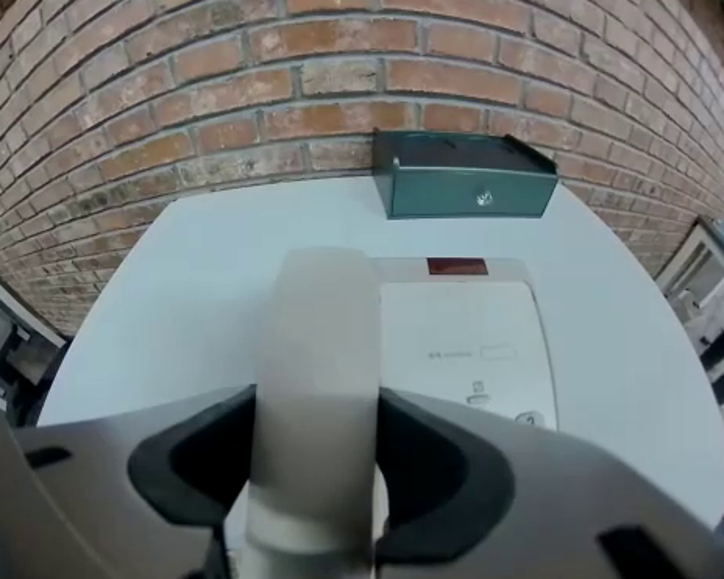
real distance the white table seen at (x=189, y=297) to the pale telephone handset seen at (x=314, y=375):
20.1 cm
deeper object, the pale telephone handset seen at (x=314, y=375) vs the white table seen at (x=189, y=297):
the white table
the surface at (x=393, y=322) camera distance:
13.4 cm
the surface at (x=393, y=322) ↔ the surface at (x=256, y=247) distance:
20.8 cm
